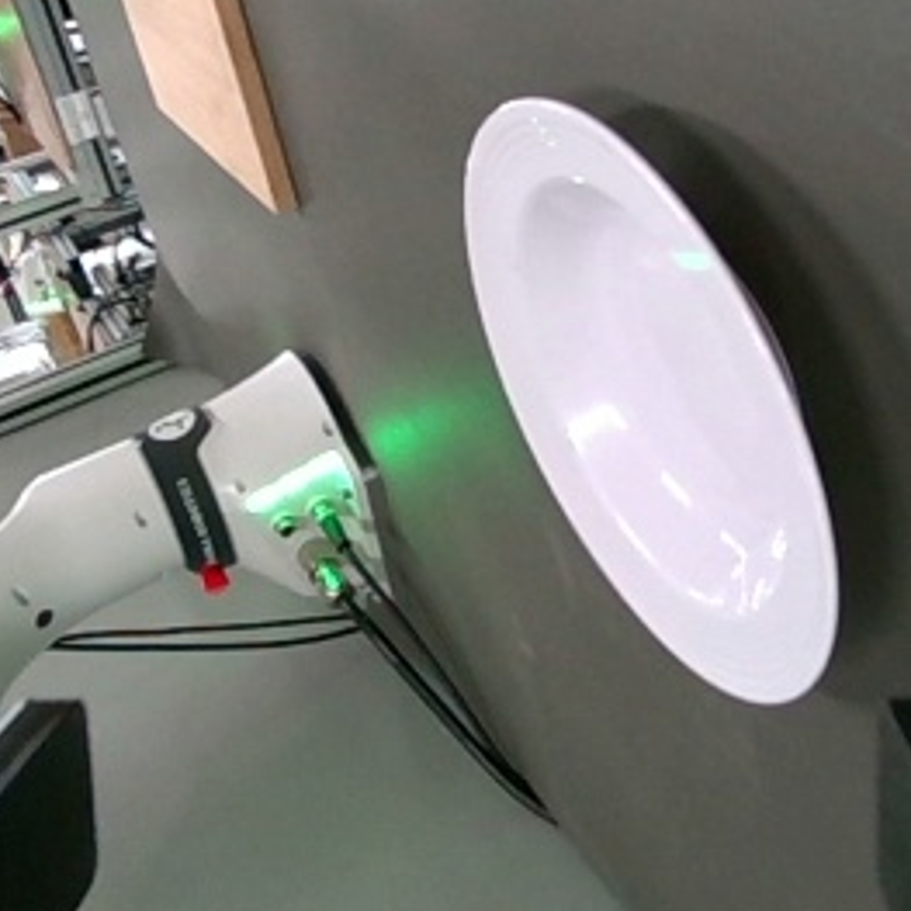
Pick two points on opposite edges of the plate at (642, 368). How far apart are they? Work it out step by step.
True size ≈ 21.2 cm
Edge pixels: (513, 101), (791, 697)
Apparent size = √((791 − 513)² + (697 − 101)²) = 658 px
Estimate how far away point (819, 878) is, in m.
0.545
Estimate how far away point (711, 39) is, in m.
0.387
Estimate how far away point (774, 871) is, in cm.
58.5
